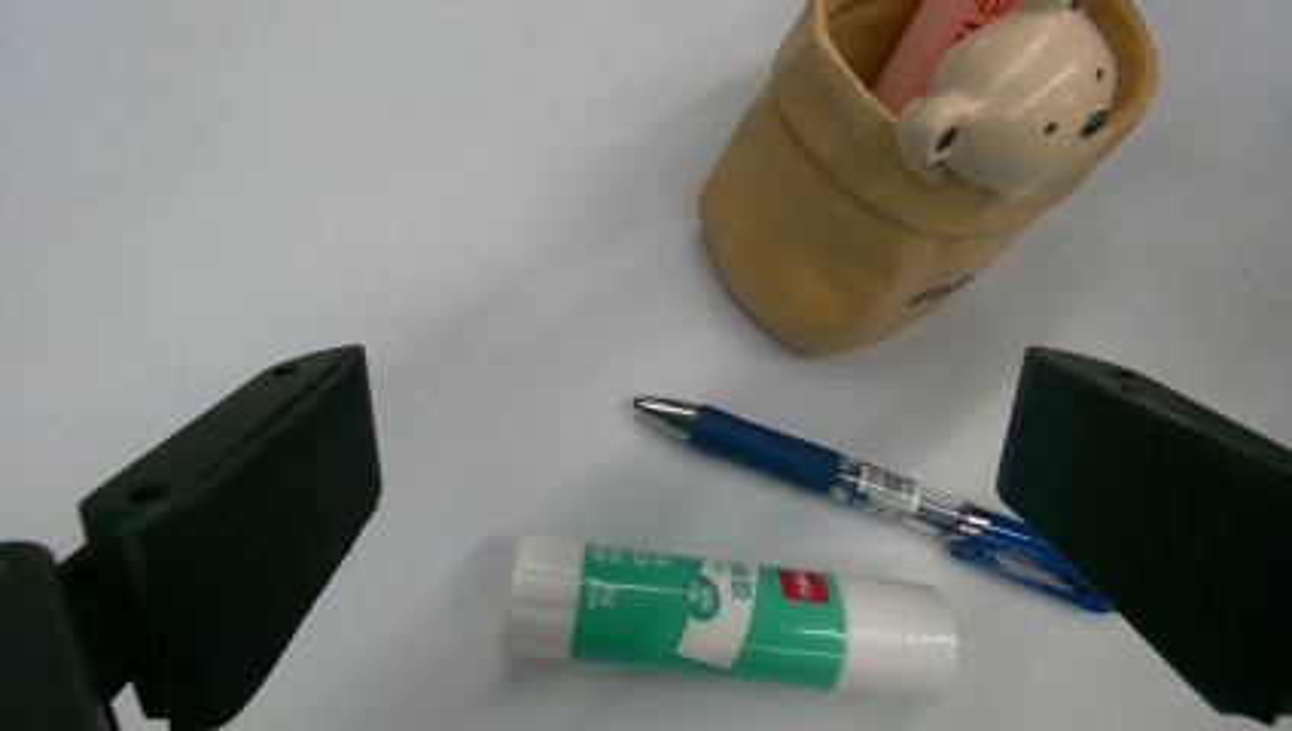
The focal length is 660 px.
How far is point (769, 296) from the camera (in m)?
0.170
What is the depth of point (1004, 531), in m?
0.168
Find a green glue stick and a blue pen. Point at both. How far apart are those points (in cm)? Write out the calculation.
Green glue stick: pixel (607, 601), depth ≈ 13.4 cm
Blue pen: pixel (994, 540), depth ≈ 16.7 cm
Offset in the image plane ≈ 9.7 cm
Depth offset = 16.7 - 13.4 = 3.3 cm
Distance = sqrt(offset in the image plane^2 + depth offset^2) = sqrt(9.7^2 + 3.3^2) = 10.2 cm
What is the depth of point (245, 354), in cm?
16.6
